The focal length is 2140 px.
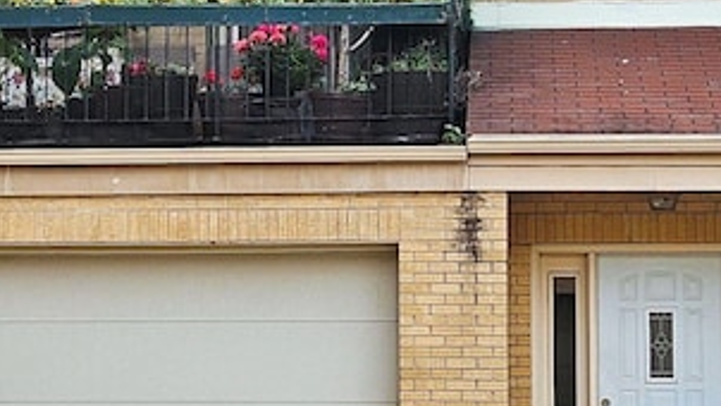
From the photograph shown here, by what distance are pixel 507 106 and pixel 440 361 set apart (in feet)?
5.85

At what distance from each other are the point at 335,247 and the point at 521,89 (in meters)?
1.71

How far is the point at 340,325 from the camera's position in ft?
47.1

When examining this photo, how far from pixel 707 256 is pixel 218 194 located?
368cm

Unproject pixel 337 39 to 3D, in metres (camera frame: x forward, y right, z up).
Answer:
(14.48, -0.15, 1.11)

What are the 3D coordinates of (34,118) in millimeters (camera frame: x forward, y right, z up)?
(14270, -2186, 569)

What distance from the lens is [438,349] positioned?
45.8ft

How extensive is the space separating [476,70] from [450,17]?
0.96m

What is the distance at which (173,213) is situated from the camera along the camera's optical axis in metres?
14.1

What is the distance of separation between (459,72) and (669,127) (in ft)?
4.96

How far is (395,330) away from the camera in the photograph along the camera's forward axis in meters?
14.3

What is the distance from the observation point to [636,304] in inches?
608

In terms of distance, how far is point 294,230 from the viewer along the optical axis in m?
14.1

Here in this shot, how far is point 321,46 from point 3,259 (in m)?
2.60

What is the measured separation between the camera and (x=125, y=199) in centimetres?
1414

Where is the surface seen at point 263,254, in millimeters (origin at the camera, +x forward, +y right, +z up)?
(14411, -651, -346)

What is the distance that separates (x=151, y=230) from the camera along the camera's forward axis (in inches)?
557

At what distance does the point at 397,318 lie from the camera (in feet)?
46.5
